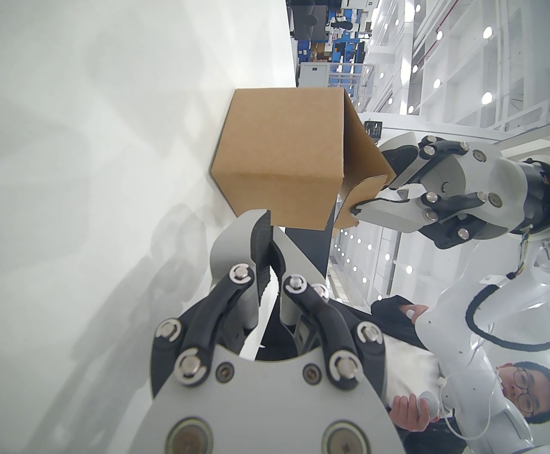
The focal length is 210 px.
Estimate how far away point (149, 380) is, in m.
0.090
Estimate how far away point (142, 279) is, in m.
0.083
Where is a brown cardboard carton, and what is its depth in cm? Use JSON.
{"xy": [276, 161], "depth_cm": 12.6}
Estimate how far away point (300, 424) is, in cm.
4.7
